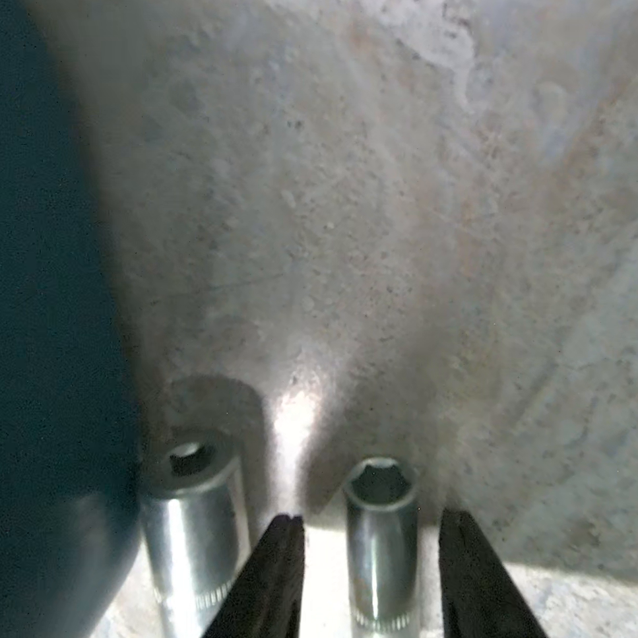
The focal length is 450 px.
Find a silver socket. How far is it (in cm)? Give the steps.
Location: (381, 521)
Opposite edges: (348, 572), (417, 570)
Span in the image = sqrt((417 - 348)**2 + (572 - 570)**2) = 69 px
Actual span ~ 1.3 cm
Distance = focal length * actual span / span in the image = 450 * 1.3 / 69 = 8.5 cm
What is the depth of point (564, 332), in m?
0.080
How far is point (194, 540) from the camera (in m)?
0.083
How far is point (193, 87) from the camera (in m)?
0.077
